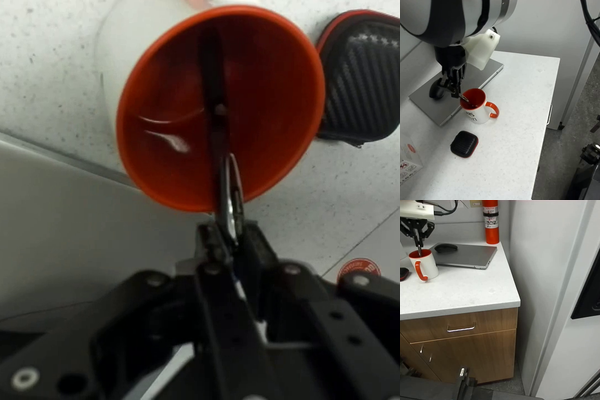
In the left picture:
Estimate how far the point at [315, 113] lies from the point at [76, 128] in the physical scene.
I get 0.148m.
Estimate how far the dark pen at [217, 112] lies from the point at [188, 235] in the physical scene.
I get 0.134m.
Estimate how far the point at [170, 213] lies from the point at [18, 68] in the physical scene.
I get 0.128m.
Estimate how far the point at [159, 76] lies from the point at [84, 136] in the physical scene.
I get 0.067m.
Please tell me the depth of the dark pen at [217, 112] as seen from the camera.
0.167m, roughly.
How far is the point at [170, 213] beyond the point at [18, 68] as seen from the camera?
0.059m.
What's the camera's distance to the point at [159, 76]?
The point at [159, 76] sits about 0.207m away.
